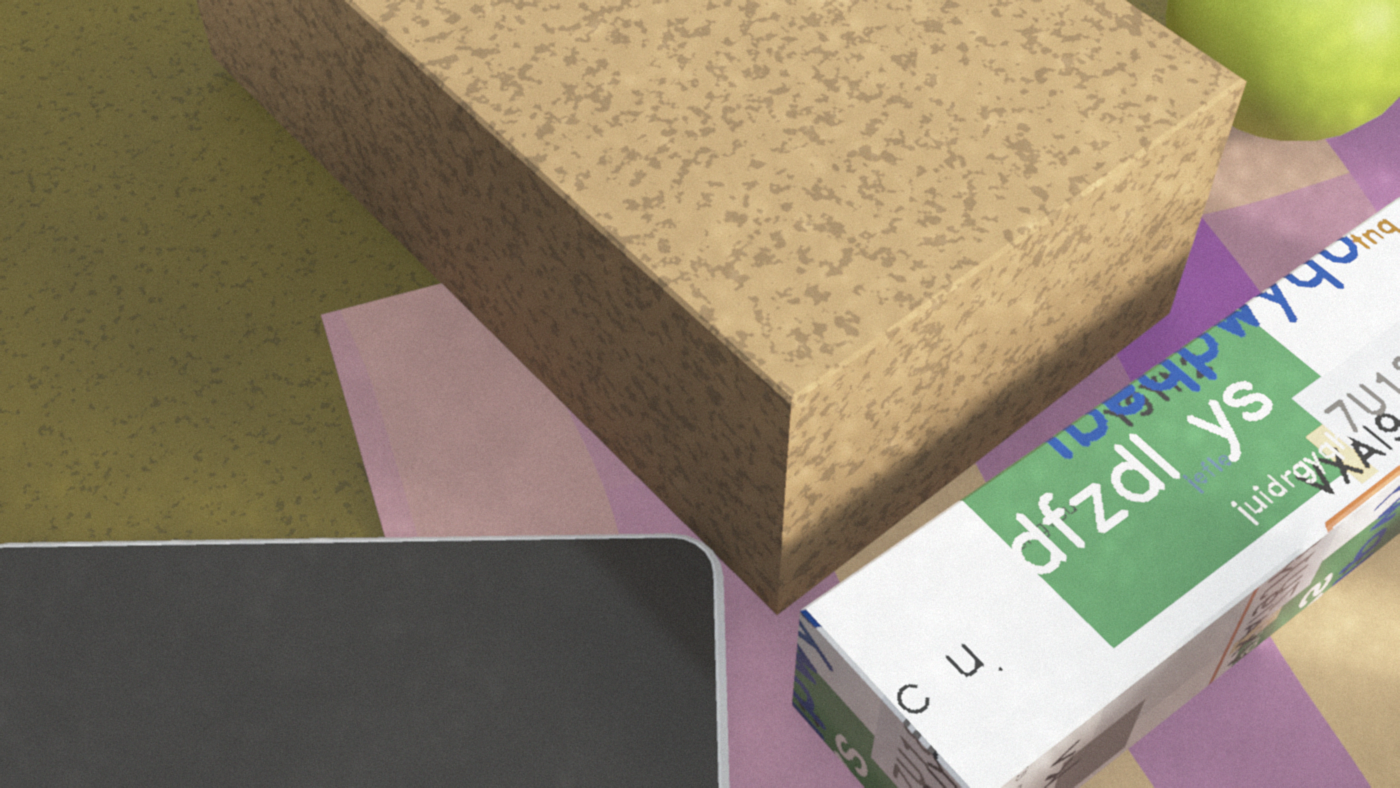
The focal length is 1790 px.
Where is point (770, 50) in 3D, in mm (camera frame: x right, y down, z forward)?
(14, -68, 357)

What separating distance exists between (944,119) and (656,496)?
10.0cm

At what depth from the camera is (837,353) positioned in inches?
12.26

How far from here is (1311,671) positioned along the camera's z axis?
1.171ft

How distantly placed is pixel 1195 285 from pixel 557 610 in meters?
0.170

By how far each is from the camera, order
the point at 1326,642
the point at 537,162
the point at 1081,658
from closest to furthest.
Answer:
1. the point at 1081,658
2. the point at 537,162
3. the point at 1326,642

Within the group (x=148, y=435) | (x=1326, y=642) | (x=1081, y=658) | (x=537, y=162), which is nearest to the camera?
(x=1081, y=658)

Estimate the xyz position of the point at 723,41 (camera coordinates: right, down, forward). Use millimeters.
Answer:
(5, -70, 359)

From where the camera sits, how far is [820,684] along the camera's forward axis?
333 mm

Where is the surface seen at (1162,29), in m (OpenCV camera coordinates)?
(0.093, -0.073, 0.361)

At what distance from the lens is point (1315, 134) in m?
0.424

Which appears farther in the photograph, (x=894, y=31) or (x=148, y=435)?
(x=148, y=435)

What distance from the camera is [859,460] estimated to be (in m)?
0.342

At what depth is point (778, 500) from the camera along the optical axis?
0.332 m

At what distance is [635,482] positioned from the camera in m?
0.384

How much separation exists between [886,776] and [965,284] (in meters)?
0.091

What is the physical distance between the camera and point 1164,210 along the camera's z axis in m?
0.367

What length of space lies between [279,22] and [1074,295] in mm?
188

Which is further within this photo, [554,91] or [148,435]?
[148,435]

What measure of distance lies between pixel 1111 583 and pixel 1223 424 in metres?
0.044

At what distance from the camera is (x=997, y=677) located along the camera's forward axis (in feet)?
1.027

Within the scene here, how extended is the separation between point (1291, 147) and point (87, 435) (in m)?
0.294

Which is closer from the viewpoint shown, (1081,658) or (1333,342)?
(1081,658)
